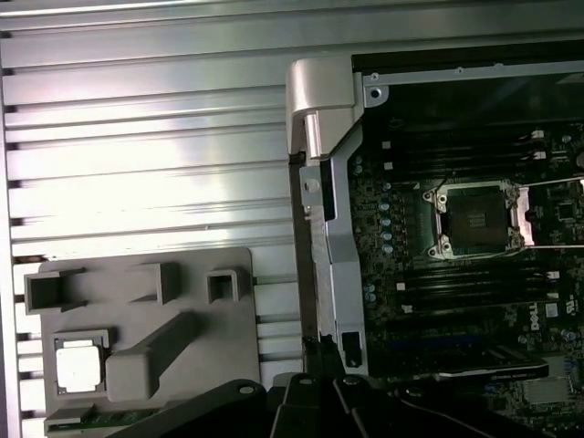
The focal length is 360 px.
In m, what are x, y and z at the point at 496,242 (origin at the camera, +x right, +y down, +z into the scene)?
(0.202, 0.016, 0.350)

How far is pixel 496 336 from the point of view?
0.35m

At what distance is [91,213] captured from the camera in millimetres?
371

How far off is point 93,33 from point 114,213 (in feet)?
0.63

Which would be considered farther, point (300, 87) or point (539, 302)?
point (539, 302)

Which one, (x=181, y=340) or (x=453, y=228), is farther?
(x=453, y=228)

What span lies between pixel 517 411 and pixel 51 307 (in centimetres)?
45.3

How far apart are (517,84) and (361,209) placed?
0.16 meters

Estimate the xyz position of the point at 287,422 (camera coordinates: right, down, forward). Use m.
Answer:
(-0.001, 0.046, 0.084)

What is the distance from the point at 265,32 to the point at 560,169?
0.33m

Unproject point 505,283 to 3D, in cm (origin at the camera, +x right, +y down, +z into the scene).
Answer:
(21.0, 5.6, 34.8)

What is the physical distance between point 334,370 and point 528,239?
0.976 ft

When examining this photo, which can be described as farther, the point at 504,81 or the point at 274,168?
the point at 274,168

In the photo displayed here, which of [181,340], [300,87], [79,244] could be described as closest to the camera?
[300,87]

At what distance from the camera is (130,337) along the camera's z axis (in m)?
0.36

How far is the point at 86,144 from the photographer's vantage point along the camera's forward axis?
372mm

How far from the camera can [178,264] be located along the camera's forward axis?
1.197 feet

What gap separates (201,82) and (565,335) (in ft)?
1.45

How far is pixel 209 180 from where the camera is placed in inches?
14.58

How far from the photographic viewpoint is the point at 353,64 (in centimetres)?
20.5

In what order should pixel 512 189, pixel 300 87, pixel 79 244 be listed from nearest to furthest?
pixel 300 87
pixel 512 189
pixel 79 244

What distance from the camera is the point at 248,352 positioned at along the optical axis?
0.36 metres

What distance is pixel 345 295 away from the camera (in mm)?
202
